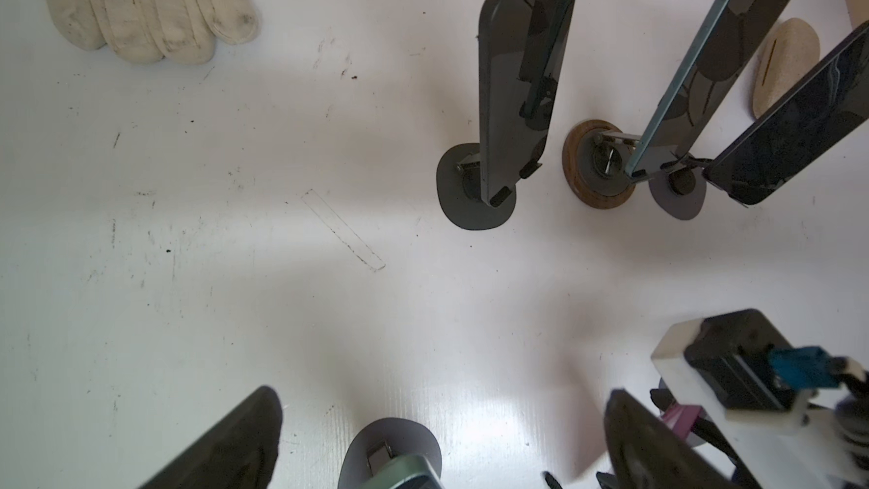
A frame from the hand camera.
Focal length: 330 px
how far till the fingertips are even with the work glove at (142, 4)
roughly 23.7 cm
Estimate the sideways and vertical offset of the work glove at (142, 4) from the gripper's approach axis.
left 23.4 cm, up 11.4 cm
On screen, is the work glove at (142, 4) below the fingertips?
no
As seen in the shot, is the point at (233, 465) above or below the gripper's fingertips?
below
